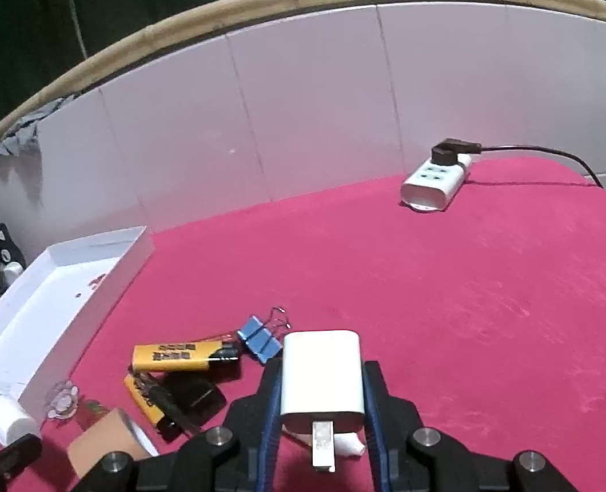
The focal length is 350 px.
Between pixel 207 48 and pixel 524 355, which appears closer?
pixel 524 355

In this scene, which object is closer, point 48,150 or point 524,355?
point 524,355

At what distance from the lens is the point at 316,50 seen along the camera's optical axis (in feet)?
1.324

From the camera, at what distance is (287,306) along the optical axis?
298mm

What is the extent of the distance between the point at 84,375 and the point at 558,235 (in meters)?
0.485

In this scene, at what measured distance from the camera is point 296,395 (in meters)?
0.097

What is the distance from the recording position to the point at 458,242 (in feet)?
1.034

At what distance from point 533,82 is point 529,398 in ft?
1.551

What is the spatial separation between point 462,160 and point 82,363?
1.651 ft

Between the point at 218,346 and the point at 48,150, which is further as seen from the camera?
the point at 48,150

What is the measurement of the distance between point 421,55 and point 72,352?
0.543 meters

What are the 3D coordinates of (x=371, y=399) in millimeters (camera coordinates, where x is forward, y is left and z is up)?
(92, -19, -44)

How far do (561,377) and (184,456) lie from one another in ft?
0.708

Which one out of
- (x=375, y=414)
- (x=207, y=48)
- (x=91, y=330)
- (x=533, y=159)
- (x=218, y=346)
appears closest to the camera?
(x=375, y=414)

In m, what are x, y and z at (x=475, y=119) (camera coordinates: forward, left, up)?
(0.442, -0.244, 0.189)

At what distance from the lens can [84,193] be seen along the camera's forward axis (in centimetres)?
48.3

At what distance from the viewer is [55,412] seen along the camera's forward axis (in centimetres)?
22.4

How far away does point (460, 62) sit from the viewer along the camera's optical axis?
0.404 meters

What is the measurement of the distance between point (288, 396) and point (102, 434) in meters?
0.148

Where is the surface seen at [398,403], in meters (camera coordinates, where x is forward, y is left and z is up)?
(0.088, -0.026, -0.043)

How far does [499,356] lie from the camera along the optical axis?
0.196 m

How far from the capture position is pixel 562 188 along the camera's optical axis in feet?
1.145

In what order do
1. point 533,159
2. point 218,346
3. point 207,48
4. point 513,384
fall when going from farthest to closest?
point 533,159 > point 207,48 > point 218,346 > point 513,384
